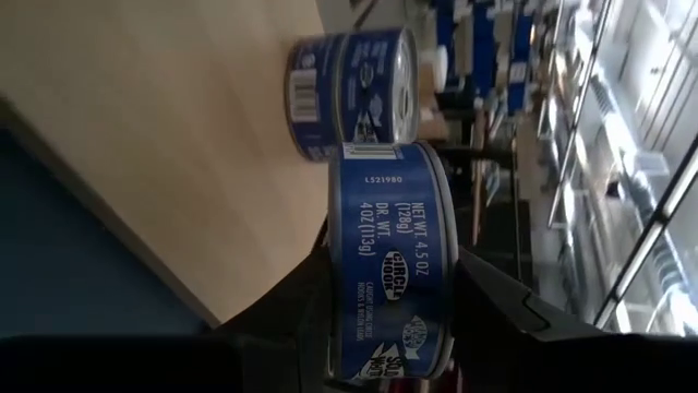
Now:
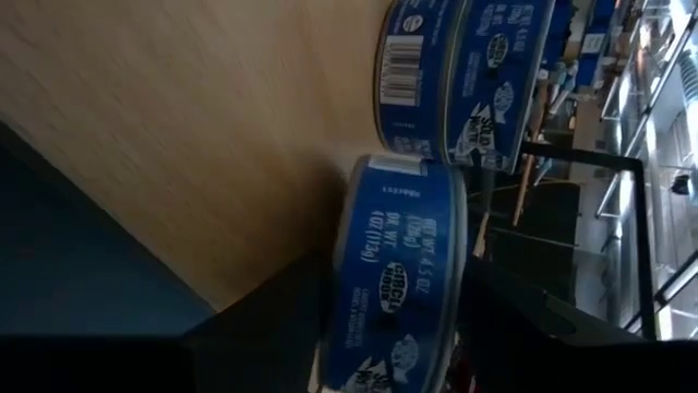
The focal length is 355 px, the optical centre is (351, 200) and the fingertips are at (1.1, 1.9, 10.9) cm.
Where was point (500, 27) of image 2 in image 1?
[367, 60]
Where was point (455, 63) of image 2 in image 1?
[340, 87]
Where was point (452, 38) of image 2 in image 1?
[336, 69]
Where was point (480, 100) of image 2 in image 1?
[360, 111]
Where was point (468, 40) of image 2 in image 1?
[346, 70]
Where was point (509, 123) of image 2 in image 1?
[384, 125]
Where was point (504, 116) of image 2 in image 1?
[379, 120]
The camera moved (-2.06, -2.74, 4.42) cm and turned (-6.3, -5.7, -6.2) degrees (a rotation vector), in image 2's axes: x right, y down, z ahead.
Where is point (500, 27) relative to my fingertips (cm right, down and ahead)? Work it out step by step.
Match in image 1: (367, 60)
Lens distortion: small
Without the rotation = (367, 60) rotated by (6.3, 5.7, 6.2) degrees = (423, 15)
Disparity in x = 423 − 500 = -77 px
Pixels from centre = 423 − 351 = 72 px
Depth = (focal length × move right − pixels from centre × move ahead) / disparity = (355 × (-2.06) − 72 × 4.42) / (-77) = (-731.3 − 318.24) / (-77) = -1049.54 / (-77) = 13.6 cm
Right of the camera = (x − centre x) × depth / focal length = (500 − 351) × 13.6 / 355 = 5.7 cm
Down from the camera = (y − centre y) × depth / focal length = (27 − 200) × 13.6 / 355 = -6.6 cm
From the fingertips = (right, down, depth) − fingertips = (5.7, -6.6, 13.6) − (1.1, 1.9, 10.9) = (4.6, -8.5, 2.7) cm
Would closing now pinch that exact spot? no
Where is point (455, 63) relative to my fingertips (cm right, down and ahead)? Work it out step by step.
Match in image 1: (340, 87)
Lens distortion: small
Without the rotation = (340, 87) rotated by (6.3, 5.7, 6.2) degrees = (391, 43)
Disparity in x = 391 − 455 = -64 px
Pixels from centre = 391 − 351 = 40 px
Depth = (focal length × move right − pixels from centre × move ahead) / disparity = (355 × (-2.06) − 40 × 4.42) / (-64) = (-731.3 − 176.8) / (-64) = -908.1 / (-64) = 14.2 cm
Right of the camera = (x − centre x) × depth / focal length = (455 − 351) × 14.2 / 355 = 4.2 cm
Down from the camera = (y − centre y) × depth / focal length = (63 − 200) × 14.2 / 355 = -5.5 cm
From the fingertips = (right, down, depth) − fingertips = (4.2, -5.5, 14.2) − (1.1, 1.9, 10.9) = (3.1, -7.4, 3.3) cm
Would closing now pinch that exact spot? no
